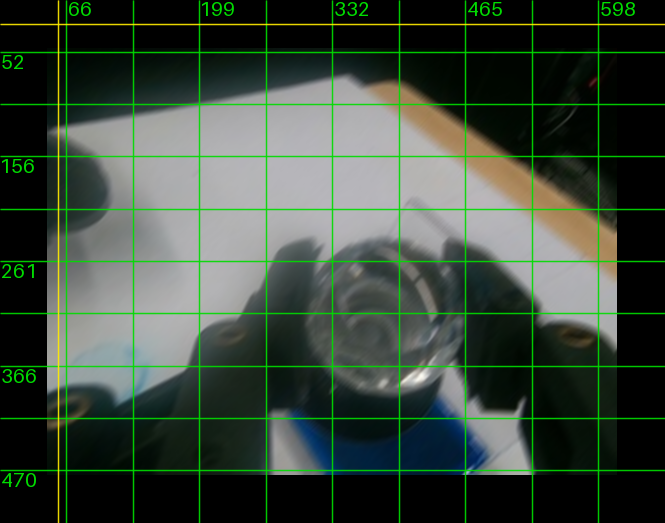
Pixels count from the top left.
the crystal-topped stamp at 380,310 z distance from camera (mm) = 88
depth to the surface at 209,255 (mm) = 315
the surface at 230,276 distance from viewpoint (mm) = 302
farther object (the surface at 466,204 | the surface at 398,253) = surface at 466,204
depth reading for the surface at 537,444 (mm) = 67
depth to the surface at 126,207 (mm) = 342
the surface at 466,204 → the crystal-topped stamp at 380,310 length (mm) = 333
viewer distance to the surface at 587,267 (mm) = 344
